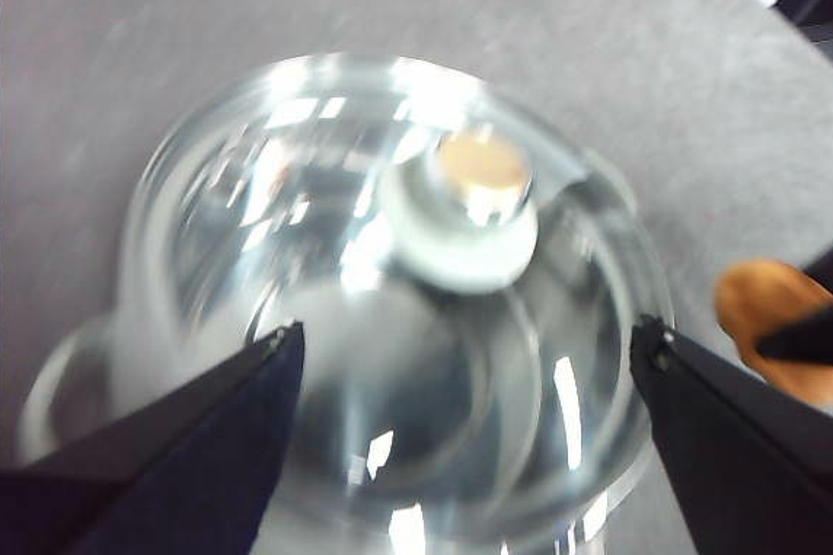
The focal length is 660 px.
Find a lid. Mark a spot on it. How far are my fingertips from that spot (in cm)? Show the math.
Where the fingertips would meet: at (469, 339), depth ≈ 13.3 cm
Lid: at (469, 420), depth ≈ 37.0 cm
Forward = object depth - fingertip depth = 37.0 - 13.3 = 23.7 cm
Right of the fingertips ≈ 0.0 cm
Down from the fingertips ≈ 9.3 cm
Straight-line distance = √(forward² + right² + down²) = √(23.7² + 0.0² + 9.3²) = 25.5 cm
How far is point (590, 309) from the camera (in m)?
0.346
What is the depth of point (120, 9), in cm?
51.5
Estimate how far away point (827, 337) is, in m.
0.293
